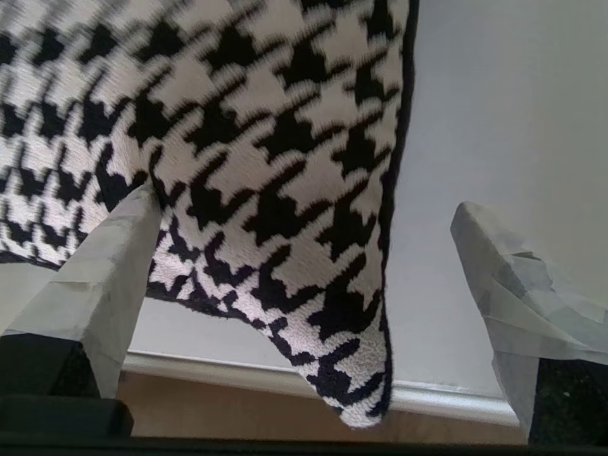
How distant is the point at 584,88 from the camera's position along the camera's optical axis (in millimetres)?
267

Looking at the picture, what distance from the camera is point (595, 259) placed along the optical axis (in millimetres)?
266

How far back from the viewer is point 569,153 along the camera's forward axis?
271 mm

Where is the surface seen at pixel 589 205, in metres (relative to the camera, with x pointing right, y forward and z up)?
(0.178, 0.269, 0.014)

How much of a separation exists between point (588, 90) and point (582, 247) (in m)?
0.098

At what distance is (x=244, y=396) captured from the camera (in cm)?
75.8

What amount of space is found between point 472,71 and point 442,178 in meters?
0.111

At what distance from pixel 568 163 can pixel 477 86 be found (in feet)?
0.256

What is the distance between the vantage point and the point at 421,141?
1.039 ft

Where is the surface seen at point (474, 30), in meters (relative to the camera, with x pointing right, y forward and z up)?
(0.097, 0.243, 0.114)

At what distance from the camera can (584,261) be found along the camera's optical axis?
269 millimetres

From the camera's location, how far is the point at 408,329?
52.4cm

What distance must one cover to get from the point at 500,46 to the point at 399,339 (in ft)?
1.276

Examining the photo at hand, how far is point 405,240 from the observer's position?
0.581m

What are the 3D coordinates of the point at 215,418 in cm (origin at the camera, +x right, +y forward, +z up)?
(-17.3, 78.3, -37.3)

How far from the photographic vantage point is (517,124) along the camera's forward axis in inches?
10.76
